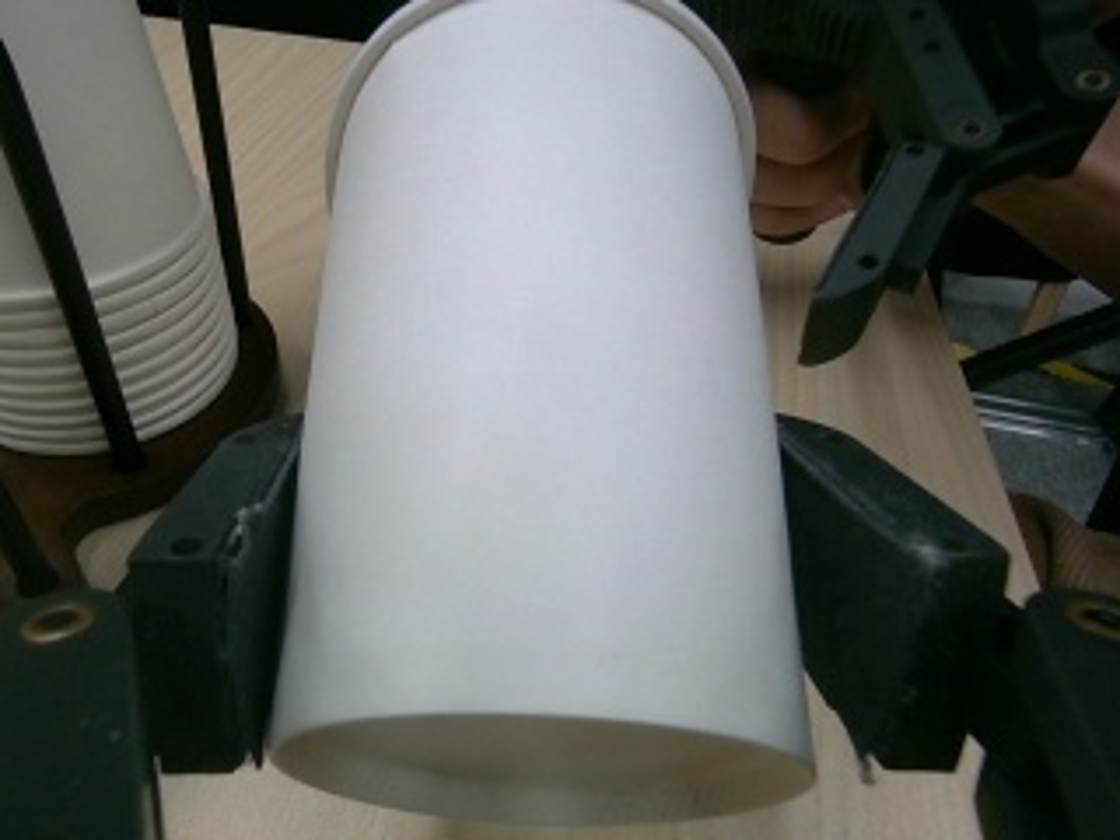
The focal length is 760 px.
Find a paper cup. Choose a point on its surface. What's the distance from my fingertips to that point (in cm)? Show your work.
Where the fingertips would meet: at (524, 471), depth ~ 11.4 cm
Paper cup: at (544, 673), depth ~ 5.6 cm
Forward = object depth - fingertip depth = 5.6 - 11.4 = -5.8 cm
Right of the fingertips ~ -0.3 cm
Down from the fingertips ~ 1.1 cm
Straight-line distance = sqrt(forward**2 + right**2 + down**2) = sqrt((-5.8)**2 + (-0.3)**2 + 1.1**2) = 5.9 cm
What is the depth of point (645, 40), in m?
0.09
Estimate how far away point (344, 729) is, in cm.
6.3
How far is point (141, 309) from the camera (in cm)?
17.9
